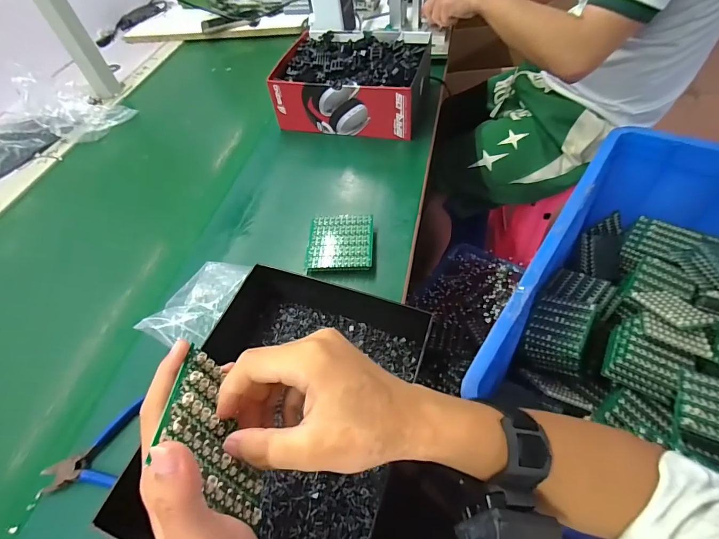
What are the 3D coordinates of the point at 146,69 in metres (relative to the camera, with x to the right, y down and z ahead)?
(-0.531, -0.500, 0.950)

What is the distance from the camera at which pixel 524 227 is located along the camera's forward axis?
108.2 centimetres

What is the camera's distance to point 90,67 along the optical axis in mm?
827

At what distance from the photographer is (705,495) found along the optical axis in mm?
236

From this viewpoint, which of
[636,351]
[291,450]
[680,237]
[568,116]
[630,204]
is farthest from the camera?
[568,116]

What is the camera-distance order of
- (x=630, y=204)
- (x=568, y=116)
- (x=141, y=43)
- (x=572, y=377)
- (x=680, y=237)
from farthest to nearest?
1. (x=141, y=43)
2. (x=568, y=116)
3. (x=630, y=204)
4. (x=680, y=237)
5. (x=572, y=377)

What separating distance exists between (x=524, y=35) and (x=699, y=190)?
0.412 m

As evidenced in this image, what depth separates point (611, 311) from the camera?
2.080 feet

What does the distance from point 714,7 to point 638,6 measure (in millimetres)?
162

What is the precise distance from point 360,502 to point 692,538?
210 mm

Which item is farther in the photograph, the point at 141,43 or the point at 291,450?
the point at 141,43

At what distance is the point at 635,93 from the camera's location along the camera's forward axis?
0.764m

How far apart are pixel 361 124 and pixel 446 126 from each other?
1.533ft

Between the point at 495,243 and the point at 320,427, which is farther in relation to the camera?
the point at 495,243

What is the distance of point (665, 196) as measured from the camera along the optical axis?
0.699m

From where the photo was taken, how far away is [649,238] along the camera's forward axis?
0.676m

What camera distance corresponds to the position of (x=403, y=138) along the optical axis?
0.634 m

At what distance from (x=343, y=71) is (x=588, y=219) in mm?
572

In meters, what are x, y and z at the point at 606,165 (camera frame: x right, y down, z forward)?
(0.459, -0.194, 0.707)

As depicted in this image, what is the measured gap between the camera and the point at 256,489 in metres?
0.229

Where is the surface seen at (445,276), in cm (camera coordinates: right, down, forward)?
(20.5, 1.7, 91.2)

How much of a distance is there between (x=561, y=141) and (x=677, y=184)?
0.236m

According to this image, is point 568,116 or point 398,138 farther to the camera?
point 568,116
